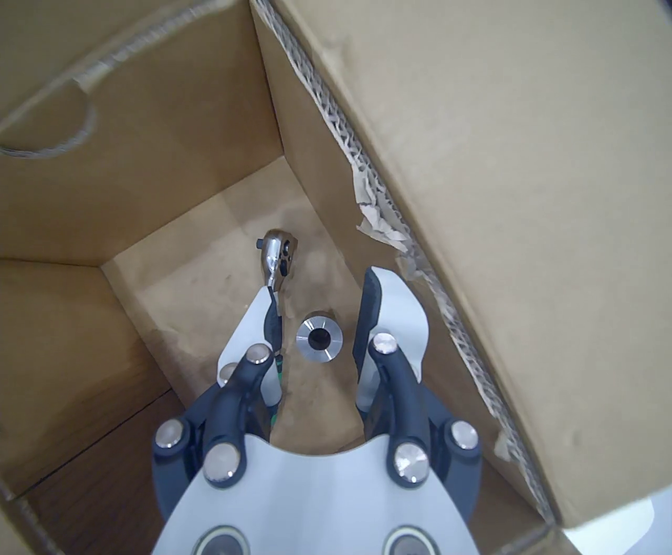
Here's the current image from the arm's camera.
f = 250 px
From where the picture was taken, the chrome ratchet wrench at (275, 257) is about 22.3cm away.
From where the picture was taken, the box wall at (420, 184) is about 9.7cm away.
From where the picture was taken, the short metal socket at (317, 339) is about 21.5cm away.
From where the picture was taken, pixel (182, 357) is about 25.0cm away.
